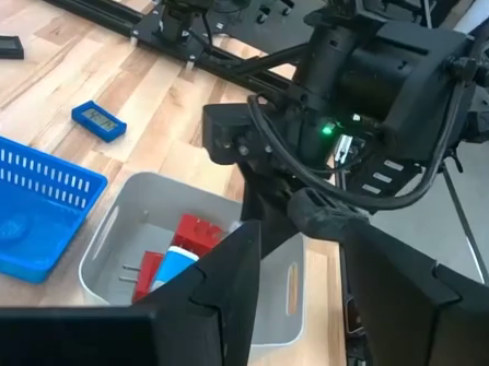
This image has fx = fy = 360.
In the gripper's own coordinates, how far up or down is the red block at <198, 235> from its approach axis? Go 12.9 cm down.
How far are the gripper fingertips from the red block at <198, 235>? 27.4 cm from the fingertips.
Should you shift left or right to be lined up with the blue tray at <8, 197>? I'd say left.
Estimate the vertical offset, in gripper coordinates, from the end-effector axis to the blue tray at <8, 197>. It's 9.2 cm down.
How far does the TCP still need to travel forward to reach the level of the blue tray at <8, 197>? 23.6 cm.
